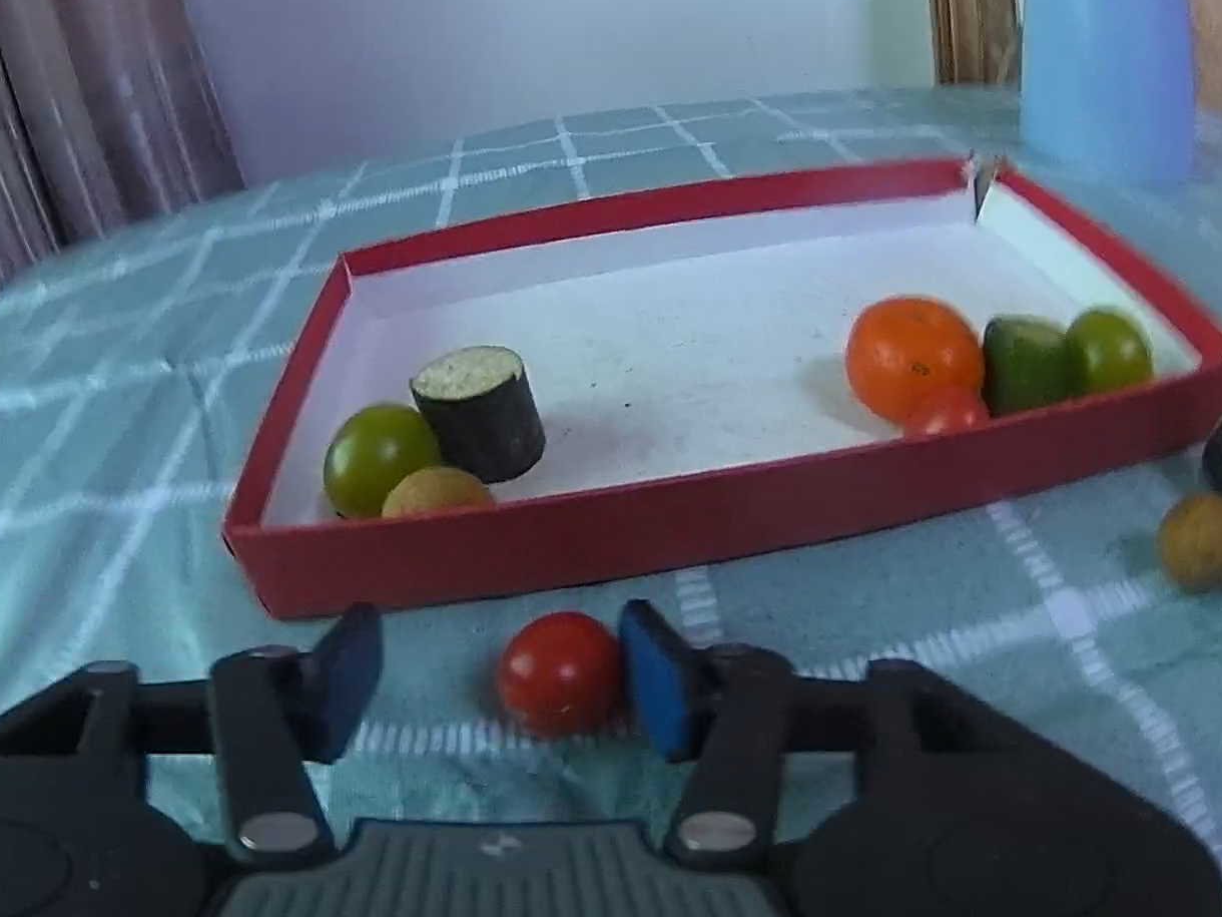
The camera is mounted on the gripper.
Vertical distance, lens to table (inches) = 5.4
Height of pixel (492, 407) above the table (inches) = 1.1
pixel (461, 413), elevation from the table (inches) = 1.1
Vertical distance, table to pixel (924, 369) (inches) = 1.0
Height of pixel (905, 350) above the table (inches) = 1.1
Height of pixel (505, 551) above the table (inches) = 0.8
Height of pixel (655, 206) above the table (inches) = 1.1
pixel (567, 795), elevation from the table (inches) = 0.0
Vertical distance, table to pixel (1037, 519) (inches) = 0.0
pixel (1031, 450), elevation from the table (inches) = 0.7
